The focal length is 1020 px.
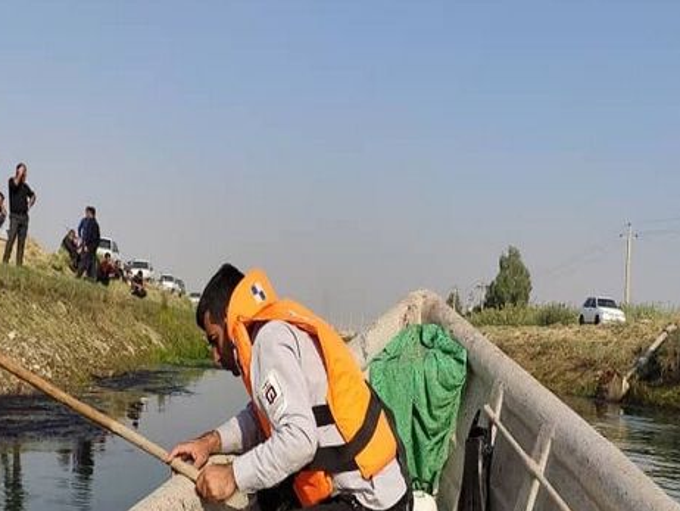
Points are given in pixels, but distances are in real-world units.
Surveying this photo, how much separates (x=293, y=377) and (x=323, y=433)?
0.86 feet

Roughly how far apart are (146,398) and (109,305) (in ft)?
25.5

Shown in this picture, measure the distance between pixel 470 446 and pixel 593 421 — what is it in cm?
1329

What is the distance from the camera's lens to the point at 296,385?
3.57 m

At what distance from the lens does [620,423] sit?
19.0 metres

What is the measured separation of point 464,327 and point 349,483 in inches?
141

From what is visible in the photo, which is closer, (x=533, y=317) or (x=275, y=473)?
(x=275, y=473)

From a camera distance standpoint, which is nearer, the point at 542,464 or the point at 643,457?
the point at 542,464

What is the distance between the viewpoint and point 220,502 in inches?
168

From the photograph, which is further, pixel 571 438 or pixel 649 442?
pixel 649 442

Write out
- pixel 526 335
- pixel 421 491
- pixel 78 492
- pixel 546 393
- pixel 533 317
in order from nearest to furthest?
pixel 546 393
pixel 421 491
pixel 78 492
pixel 526 335
pixel 533 317

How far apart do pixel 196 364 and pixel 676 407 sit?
1170 centimetres

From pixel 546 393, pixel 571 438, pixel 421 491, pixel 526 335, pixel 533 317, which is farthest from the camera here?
pixel 533 317

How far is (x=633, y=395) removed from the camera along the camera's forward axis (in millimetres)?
24187

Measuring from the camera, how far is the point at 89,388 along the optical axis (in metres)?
16.2

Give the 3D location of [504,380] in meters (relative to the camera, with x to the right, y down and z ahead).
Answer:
(0.96, 0.73, 5.99)

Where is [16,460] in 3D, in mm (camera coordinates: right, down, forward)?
(-3305, 2095, 10309)

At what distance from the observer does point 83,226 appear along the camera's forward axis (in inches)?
969

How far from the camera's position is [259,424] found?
175 inches

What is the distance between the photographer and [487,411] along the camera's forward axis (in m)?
6.15

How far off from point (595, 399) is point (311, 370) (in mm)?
21821

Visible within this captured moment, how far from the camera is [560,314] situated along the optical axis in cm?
4140

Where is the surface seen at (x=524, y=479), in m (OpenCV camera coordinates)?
(0.96, 1.17, 5.37)
